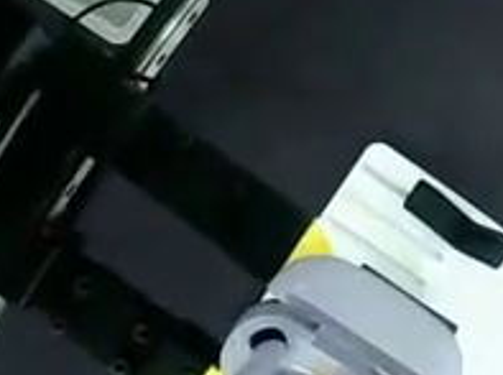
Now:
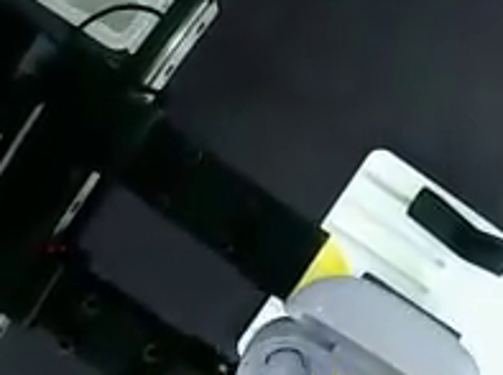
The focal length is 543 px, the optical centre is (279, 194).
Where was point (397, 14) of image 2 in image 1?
[395, 8]
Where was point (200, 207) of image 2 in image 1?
[191, 191]
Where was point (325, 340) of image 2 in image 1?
[309, 321]
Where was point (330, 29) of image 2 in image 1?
[329, 24]
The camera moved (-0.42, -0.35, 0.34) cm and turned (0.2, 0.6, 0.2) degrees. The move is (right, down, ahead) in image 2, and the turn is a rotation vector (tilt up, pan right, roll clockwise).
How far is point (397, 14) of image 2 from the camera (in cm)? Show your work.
Same point in image 1: (395, 8)
Lens distortion: too large to triangulate
Estimated depth: about 34.9 cm
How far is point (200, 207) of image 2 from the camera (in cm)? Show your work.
Same point in image 1: (191, 191)
Lens distortion: small
With the camera's turn undone = (191, 191) rotated by (-0.2, -0.6, -0.2) degrees = (185, 193)
Parallax in x = 185 - 200 = -15 px
Pixels from centre = 185 - 279 = -94 px
Depth = (focal length * move right - pixels from centre * move ahead) / parallax = (543 * (-0.42) - (-94) * 0.34) / (-15) = (-228.06 - (-31.96)) / (-15) = -196.1 / (-15) = 13.1 cm
